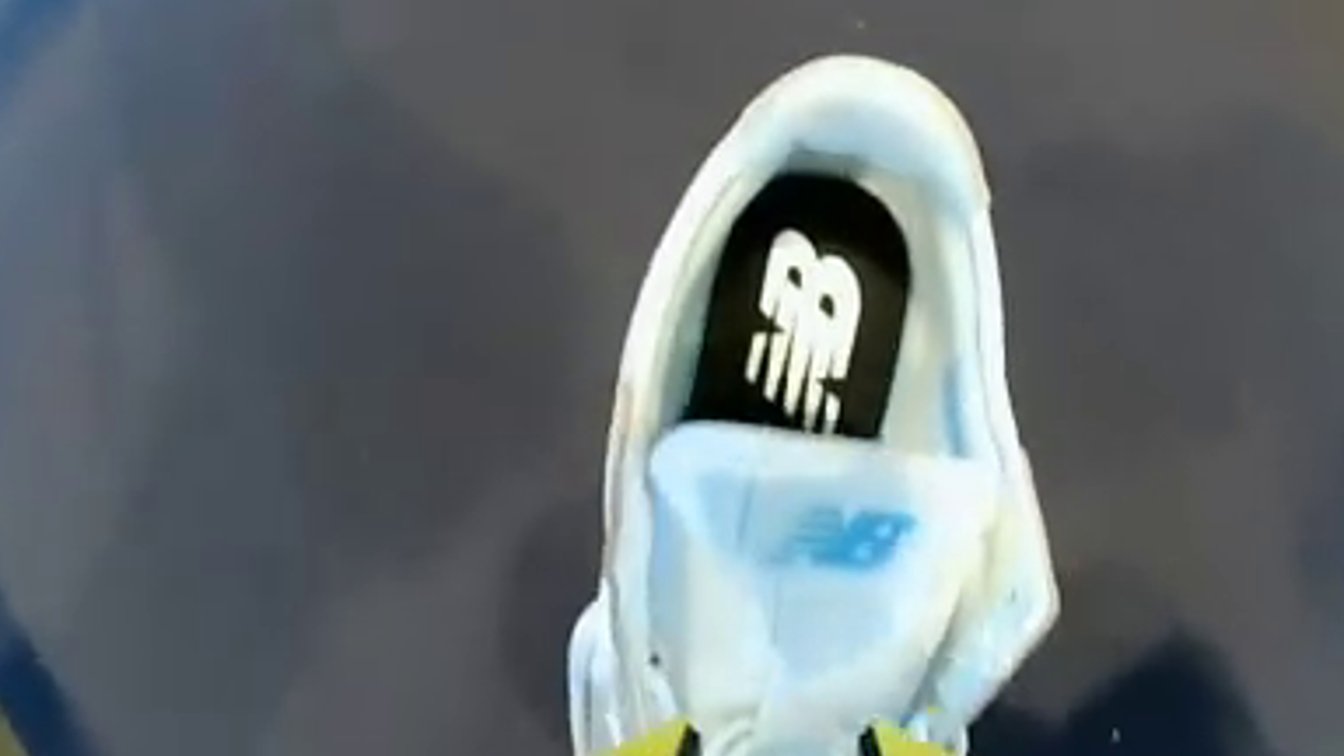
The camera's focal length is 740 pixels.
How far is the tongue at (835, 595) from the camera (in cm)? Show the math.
Real size ≈ 6.4 cm
Edge pixels: (652, 570), (954, 612)
Apparent size = √((954 − 652)² + (612 − 570)²) = 305 px
Depth = focal length × real size ÷ apparent size = 740 × 6.4 ÷ 305 = 15.5 cm
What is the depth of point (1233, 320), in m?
0.26
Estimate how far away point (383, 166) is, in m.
0.24
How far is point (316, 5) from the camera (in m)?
0.23
